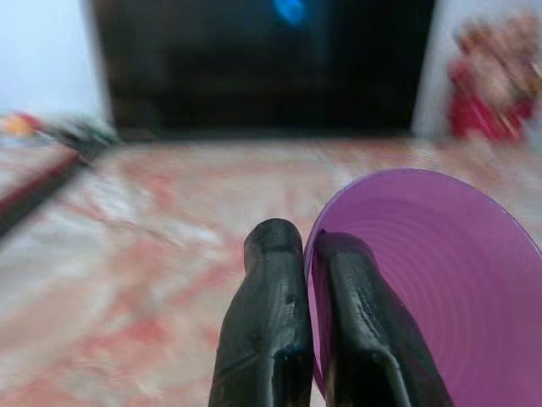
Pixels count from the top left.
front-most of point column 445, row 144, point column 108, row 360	Point column 108, row 360.
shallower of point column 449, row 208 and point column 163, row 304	Point column 449, row 208.
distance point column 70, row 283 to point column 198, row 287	13.5 centimeters.
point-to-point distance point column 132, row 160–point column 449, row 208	75.8 centimeters.
